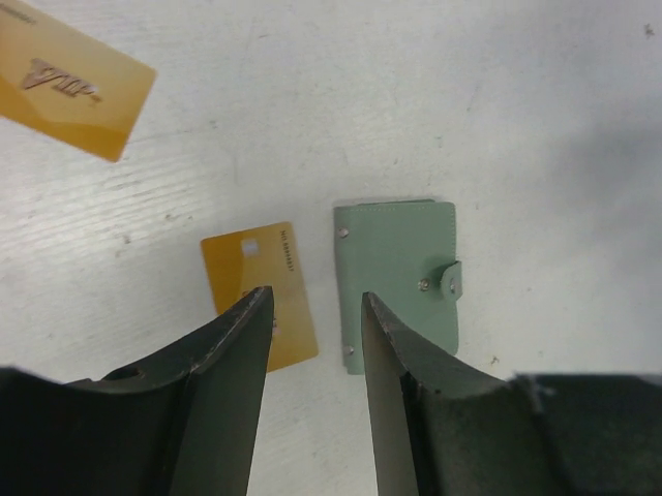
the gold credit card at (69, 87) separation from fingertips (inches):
6
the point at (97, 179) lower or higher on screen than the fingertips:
higher
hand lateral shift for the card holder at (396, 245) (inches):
right by 2
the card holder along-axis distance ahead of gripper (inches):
3
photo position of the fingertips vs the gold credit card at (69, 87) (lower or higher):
lower
